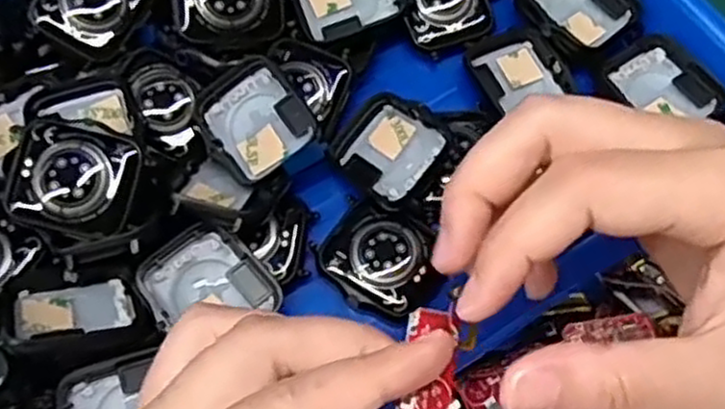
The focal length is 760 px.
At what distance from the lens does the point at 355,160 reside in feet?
0.938

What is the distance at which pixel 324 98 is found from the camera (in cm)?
28.4

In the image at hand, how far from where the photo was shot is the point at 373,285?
0.861 feet

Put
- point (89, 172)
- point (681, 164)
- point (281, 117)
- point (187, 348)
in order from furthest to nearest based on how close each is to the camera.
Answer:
point (281, 117) → point (89, 172) → point (187, 348) → point (681, 164)

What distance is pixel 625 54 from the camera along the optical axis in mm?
294

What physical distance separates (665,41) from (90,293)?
23.3 centimetres

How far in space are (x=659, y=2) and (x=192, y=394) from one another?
23.3cm

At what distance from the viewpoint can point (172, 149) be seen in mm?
283

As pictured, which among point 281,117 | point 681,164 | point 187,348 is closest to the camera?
point 681,164

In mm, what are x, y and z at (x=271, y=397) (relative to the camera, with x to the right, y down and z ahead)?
(-20, 42, 167)

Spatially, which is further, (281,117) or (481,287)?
(281,117)

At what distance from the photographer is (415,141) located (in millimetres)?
280

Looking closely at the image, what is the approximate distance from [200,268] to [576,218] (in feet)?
0.454

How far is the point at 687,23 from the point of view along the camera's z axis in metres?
0.292

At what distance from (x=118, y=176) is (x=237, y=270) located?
0.050m

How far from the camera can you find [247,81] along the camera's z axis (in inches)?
11.23

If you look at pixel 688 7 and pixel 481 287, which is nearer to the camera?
pixel 481 287

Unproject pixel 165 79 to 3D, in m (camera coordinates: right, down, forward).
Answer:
(-0.073, -0.047, 0.286)

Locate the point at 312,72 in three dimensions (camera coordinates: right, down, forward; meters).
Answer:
(-0.019, -0.049, 0.285)

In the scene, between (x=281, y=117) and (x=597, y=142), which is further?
(x=281, y=117)

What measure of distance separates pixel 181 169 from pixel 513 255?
0.454 feet

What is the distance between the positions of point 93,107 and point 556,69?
17.5 centimetres

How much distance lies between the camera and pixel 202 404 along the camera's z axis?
0.577 ft
